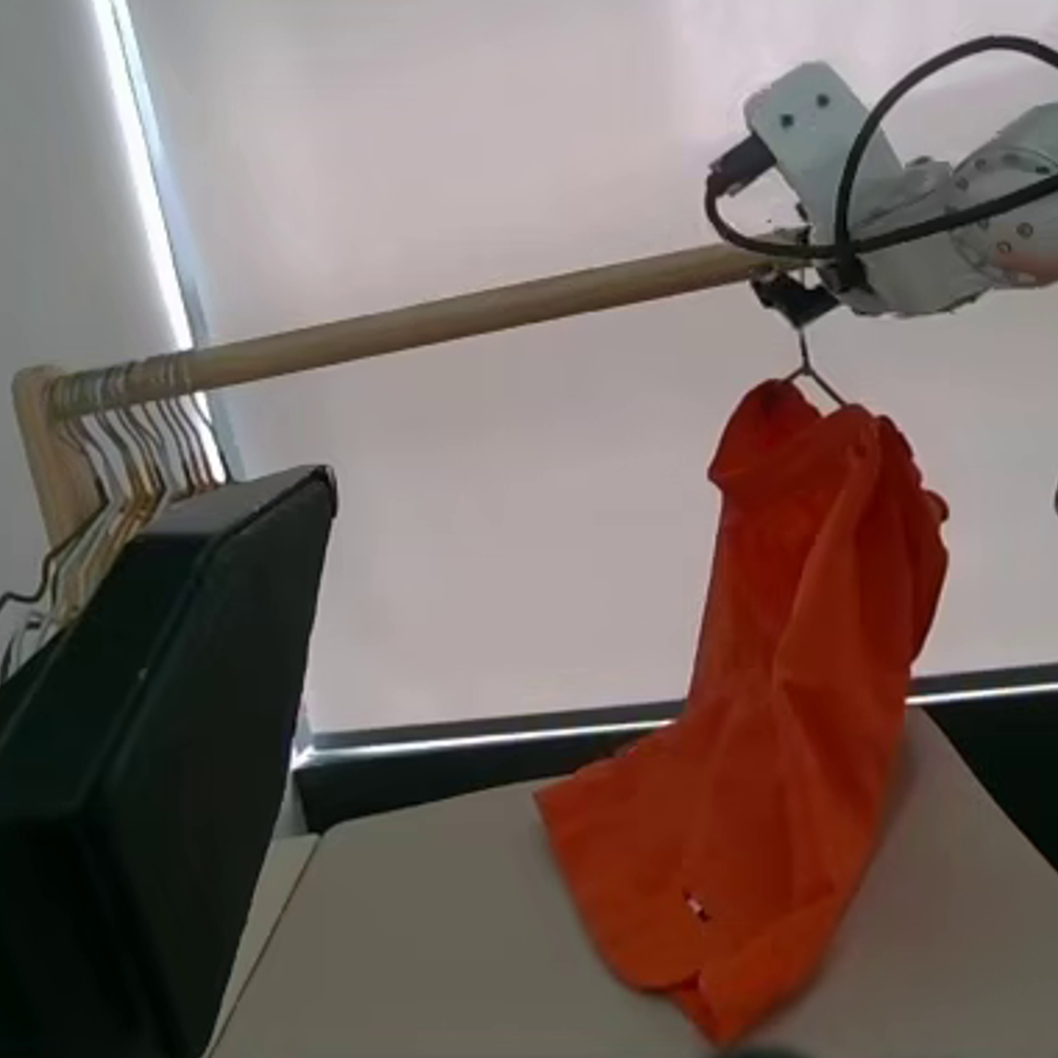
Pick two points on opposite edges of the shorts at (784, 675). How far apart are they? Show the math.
Actual span ≈ 29.2 cm
Endpoints: (626, 985), (903, 442)
Span in the image = √((903 − 626)² + (985 − 442)²) = 610 px
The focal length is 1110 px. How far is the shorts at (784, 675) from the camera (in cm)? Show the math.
Distance = focal length × actual span / span in the image = 1110 × 29.2 / 610 = 53.1 cm
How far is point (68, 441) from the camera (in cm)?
70.2
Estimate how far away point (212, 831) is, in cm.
7.5
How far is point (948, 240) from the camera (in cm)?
44.2
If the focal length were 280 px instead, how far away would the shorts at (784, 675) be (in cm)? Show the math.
Distance = focal length × actual span / span in the image = 280 × 29.2 / 610 = 13.4 cm
